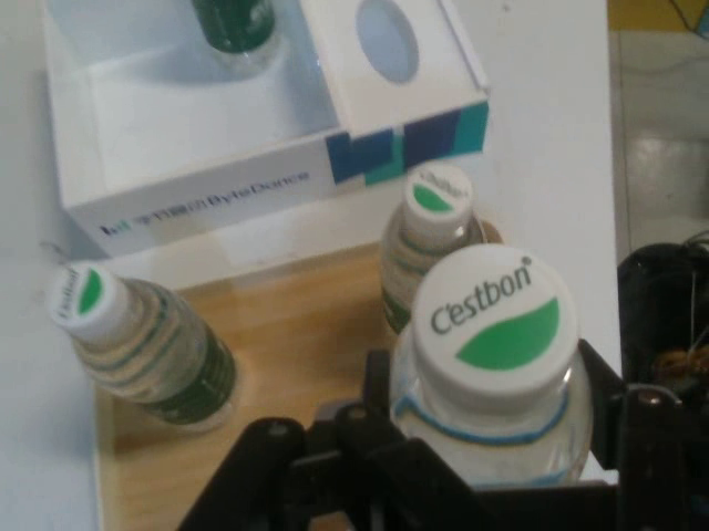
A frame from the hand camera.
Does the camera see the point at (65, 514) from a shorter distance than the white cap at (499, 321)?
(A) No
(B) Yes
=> A
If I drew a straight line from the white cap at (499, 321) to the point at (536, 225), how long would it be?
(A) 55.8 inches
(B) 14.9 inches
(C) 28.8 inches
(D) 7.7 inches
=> B
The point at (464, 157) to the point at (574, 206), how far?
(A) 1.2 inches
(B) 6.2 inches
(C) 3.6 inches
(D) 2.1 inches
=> C
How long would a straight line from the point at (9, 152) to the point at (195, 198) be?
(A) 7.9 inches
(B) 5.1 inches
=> A
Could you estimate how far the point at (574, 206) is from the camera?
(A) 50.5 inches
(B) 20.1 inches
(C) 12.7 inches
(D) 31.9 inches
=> B
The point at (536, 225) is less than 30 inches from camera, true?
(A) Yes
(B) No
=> A
